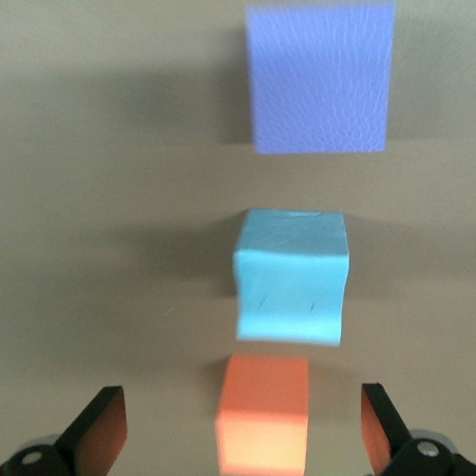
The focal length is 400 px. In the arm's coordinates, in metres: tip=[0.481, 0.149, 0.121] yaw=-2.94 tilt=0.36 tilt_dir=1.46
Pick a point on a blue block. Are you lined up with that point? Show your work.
Blue block: at (291, 287)
Where the gripper would land: (262, 302)
Gap right in the picture ≈ 0.015 m
Gap up in the picture ≈ 0.010 m
Picture right, in the arm's axes = (cos(yaw), sin(yaw)) = (cos(-2.94), sin(-2.94)) = (-0.980, -0.200)
Picture up, in the arm's axes = (-sin(yaw), cos(yaw)) = (0.200, -0.980)
Move = gap right × picture right + gap up × picture up = 0.015 × (-0.980, -0.200) + 0.010 × (0.200, -0.980) = (-0.013, -0.013) m
Goal = tip + move = (0.481, 0.149) + (-0.013, -0.013) = (0.468, 0.136) m
Distance to move = √((-0.013)² + (-0.013)²) = 0.018 m
Lined up (within 0.02 m)? 0.018 < 0.02, so yes
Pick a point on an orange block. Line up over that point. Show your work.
Orange block: at (263, 428)
Where the gripper would land: (262, 302)
Gap right in the picture ≈ -0.003 m
Gap up in the picture ≈ -0.114 m
Picture right, in the arm's axes = (cos(yaw), sin(yaw)) = (cos(-2.94), sin(-2.94)) = (-0.980, -0.200)
Picture up, in the arm's axes = (-sin(yaw), cos(yaw)) = (0.200, -0.980)
Move = gap right × picture right + gap up × picture up = -0.003 × (-0.980, -0.200) + (-0.114) × (0.200, -0.980) = (-0.020, 0.112) m
Goal = tip + move = (0.481, 0.149) + (-0.020, 0.112) = (0.461, 0.261) m
Distance to move = √((-0.020)² + 0.112²) = 0.114 m
Already lined up (within 0.02 m)? 0.114 ≥ 0.02, so no
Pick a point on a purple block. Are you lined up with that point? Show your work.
Purple block: at (320, 78)
Where the gripper would land: (262, 302)
Gap right in the picture ≈ 0.026 m
Gap up in the picture ≈ 0.114 m
Picture right, in the arm's axes = (cos(yaw), sin(yaw)) = (cos(-2.94), sin(-2.94)) = (-0.980, -0.200)
Picture up, in the arm's axes = (-sin(yaw), cos(yaw)) = (0.200, -0.980)
Move = gap right × picture right + gap up × picture up = 0.026 × (-0.980, -0.200) + 0.114 × (0.200, -0.980) = (-0.003, -0.117) m
Goal = tip + move = (0.481, 0.149) + (-0.003, -0.117) = (0.478, 0.032) m
Distance to move = √((-0.003)² + (-0.117)²) = 0.117 m
Lined up (within 0.02 m)? 0.117 ≥ 0.02, so no
